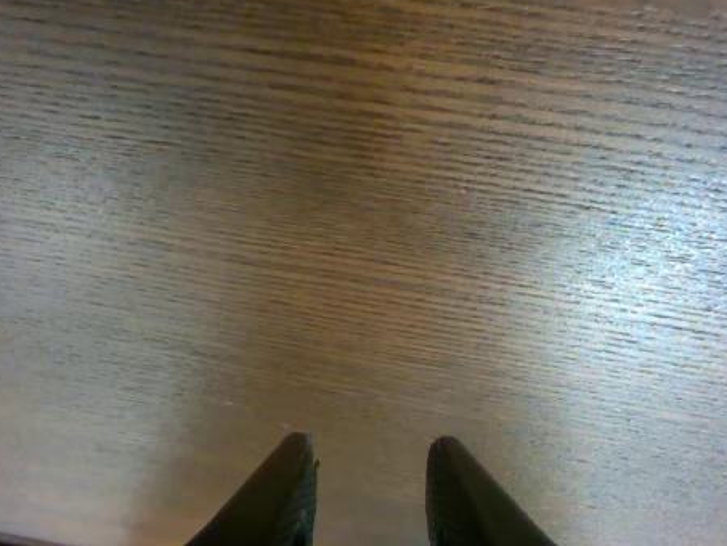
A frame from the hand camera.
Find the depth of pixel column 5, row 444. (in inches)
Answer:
9 in
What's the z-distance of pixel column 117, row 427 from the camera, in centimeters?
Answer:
20 cm
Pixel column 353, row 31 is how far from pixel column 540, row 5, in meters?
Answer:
0.03 m
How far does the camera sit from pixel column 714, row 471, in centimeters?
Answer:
16 cm
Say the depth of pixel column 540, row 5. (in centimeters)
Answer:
9 cm
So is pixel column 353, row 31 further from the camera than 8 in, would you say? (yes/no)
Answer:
No
